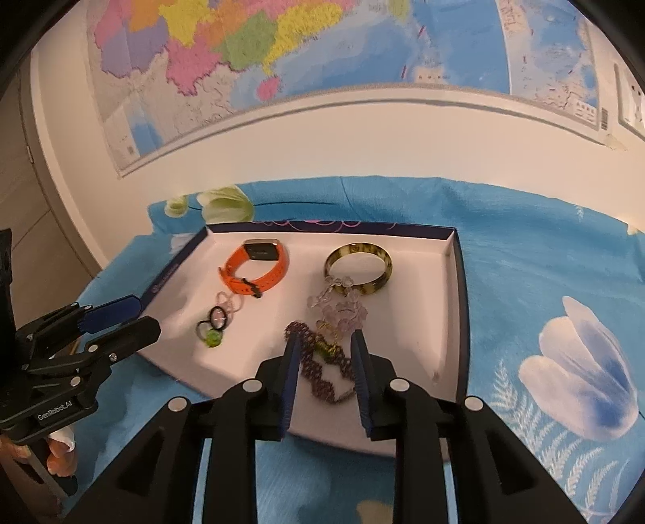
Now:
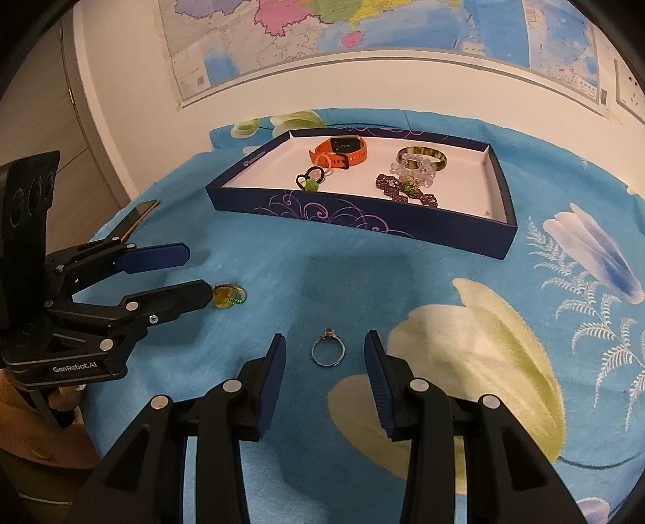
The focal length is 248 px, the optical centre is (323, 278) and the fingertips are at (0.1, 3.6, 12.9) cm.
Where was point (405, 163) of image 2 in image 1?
[331, 285]
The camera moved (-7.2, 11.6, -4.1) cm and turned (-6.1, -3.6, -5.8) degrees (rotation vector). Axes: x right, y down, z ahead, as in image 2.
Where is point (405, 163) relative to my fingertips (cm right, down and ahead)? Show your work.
Same point in image 1: (331, 285)
Lens distortion: too large to triangulate
Depth by eye: about 24.3 cm
Right of the camera: about 9.1 cm
Down from the camera: about -12.9 cm
From the fingertips = (right, down, depth) - fingertips = (9.1, -12.9, 24.3) - (0.1, 3.6, 12.9) = (9.0, -16.5, 11.4) cm
Between the fingers? no
